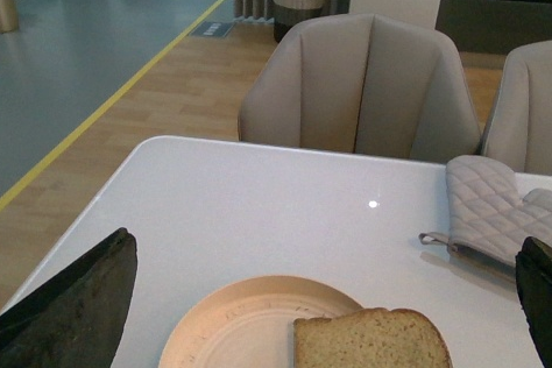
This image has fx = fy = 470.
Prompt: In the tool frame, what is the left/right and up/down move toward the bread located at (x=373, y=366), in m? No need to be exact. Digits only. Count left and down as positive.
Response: (-0.07, 0.30)

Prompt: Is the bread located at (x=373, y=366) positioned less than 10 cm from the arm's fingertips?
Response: no

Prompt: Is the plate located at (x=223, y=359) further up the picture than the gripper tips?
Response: no

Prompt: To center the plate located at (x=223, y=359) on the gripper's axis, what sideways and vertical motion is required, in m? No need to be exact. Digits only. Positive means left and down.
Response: (0.07, 0.34)

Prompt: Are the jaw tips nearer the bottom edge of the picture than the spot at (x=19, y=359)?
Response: no

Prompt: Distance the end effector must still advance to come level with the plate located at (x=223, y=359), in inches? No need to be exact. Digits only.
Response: 8

